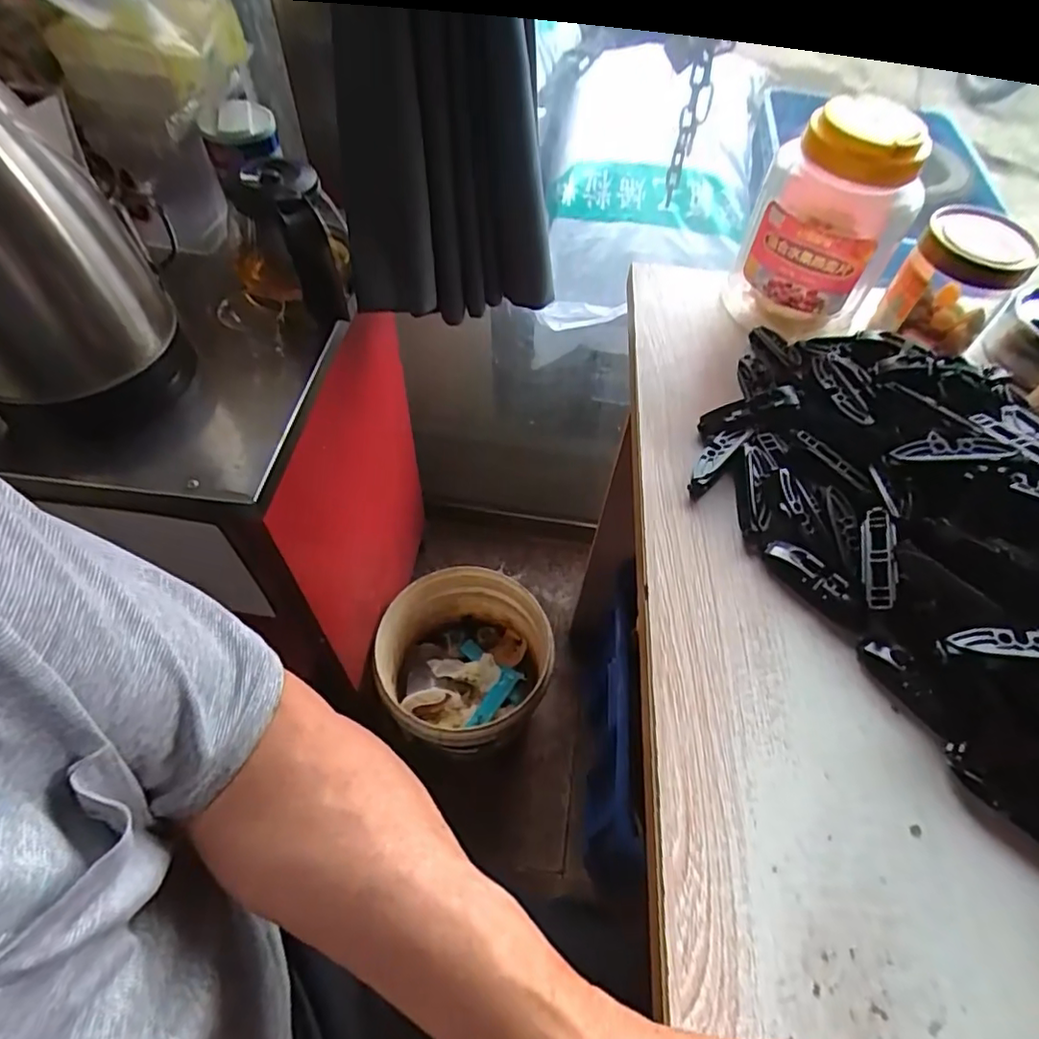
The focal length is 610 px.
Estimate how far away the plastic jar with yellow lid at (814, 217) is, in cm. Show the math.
Edges: (881, 97), (786, 340)
Real size ≈ 21.3 cm
Size in the image = sqrt((881 - 786)^2 + (340 - 97)^2) = 261 px
Distance = focal length * real size / size in the image = 610 * 21.3 / 261 = 49.8 cm
